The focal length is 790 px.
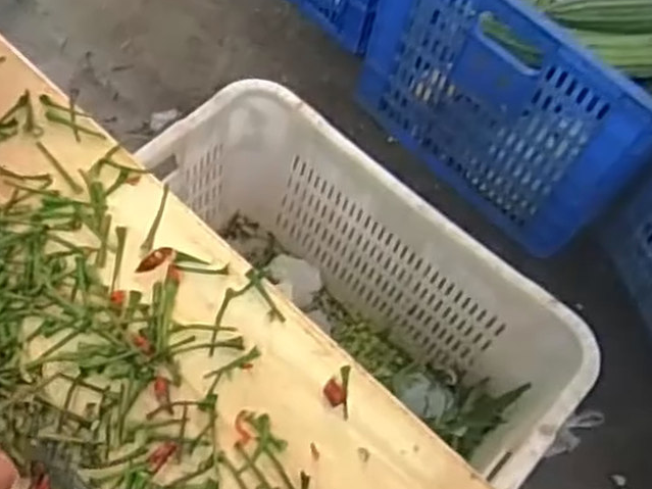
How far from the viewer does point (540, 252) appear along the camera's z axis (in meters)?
1.43

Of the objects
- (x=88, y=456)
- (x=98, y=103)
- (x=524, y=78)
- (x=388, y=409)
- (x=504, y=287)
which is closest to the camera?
(x=88, y=456)

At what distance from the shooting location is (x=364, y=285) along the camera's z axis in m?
1.25

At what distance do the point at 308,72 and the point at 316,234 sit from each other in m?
0.37

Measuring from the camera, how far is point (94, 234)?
456mm

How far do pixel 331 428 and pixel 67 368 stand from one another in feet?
0.47

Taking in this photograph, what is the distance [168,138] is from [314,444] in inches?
28.06

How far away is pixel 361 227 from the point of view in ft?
3.78

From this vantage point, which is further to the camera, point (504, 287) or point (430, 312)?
point (430, 312)

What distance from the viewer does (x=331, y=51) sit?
152.4 cm

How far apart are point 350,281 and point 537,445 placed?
1.403 feet

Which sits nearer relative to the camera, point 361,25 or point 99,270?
point 99,270

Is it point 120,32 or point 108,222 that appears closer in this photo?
point 108,222

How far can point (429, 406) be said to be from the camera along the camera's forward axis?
3.503 ft

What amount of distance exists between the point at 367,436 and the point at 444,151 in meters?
1.04

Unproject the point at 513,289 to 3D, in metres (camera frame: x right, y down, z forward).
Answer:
(0.234, 0.057, 1.034)

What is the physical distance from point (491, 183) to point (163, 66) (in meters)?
0.63

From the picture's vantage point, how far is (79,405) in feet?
1.34

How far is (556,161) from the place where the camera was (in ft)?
4.04

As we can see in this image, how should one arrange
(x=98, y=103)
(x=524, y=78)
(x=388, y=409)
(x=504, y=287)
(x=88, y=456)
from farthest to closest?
(x=98, y=103), (x=524, y=78), (x=504, y=287), (x=388, y=409), (x=88, y=456)

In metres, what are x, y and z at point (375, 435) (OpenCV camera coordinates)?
(0.025, 0.101, 0.428)

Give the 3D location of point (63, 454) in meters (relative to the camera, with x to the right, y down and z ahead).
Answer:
(-0.134, 0.107, 0.395)

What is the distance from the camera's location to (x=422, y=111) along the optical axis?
4.545 feet
